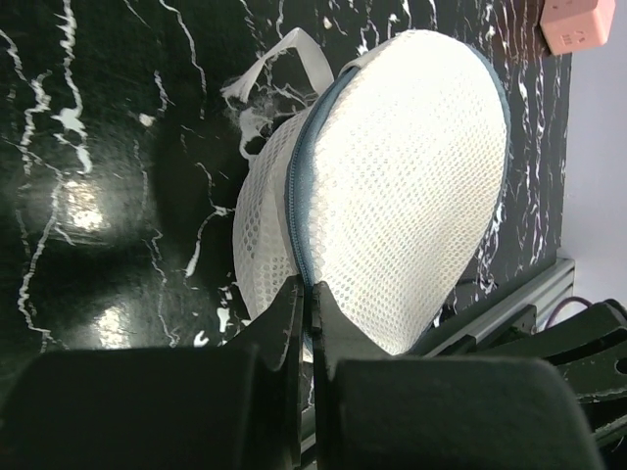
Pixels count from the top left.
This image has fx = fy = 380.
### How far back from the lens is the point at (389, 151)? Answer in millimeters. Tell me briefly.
The point at (389, 151) has a depth from the camera of 153 mm.

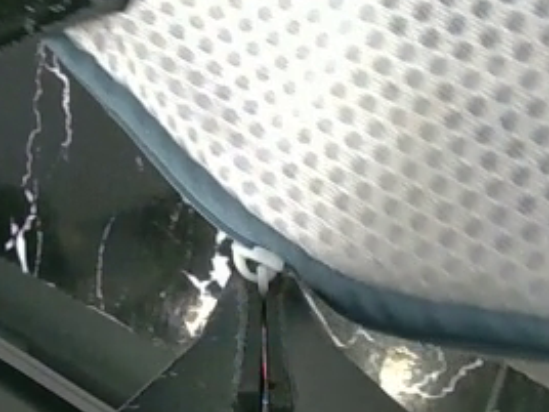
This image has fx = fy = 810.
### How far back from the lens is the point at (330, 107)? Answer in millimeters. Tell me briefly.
The point at (330, 107) has a depth from the camera of 124 mm.

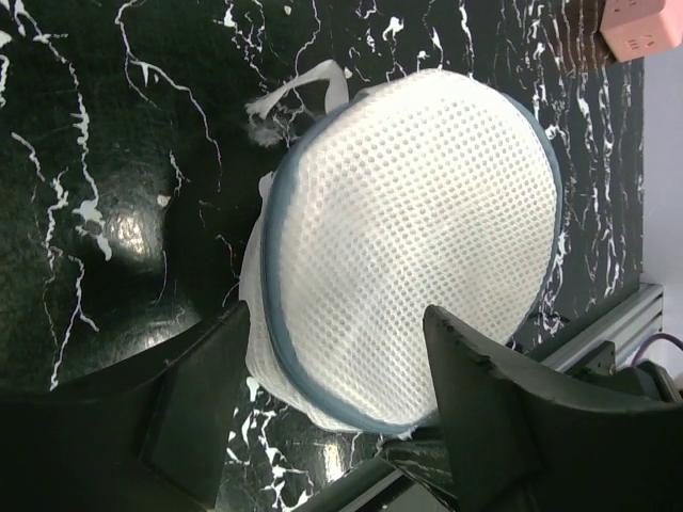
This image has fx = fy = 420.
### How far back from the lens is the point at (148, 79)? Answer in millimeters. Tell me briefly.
The point at (148, 79) has a depth from the camera of 187 mm.

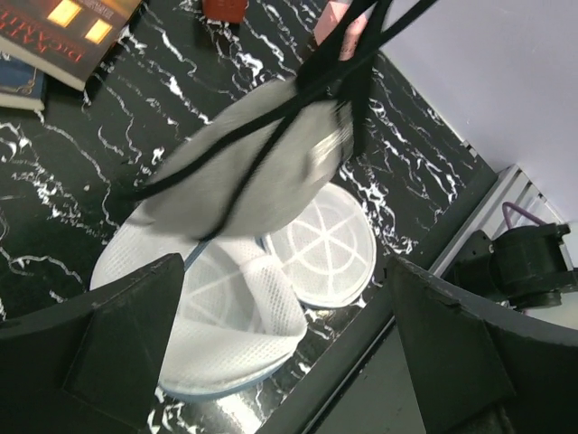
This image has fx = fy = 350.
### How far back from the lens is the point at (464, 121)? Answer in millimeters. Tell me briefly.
The point at (464, 121) has a depth from the camera of 671 mm.

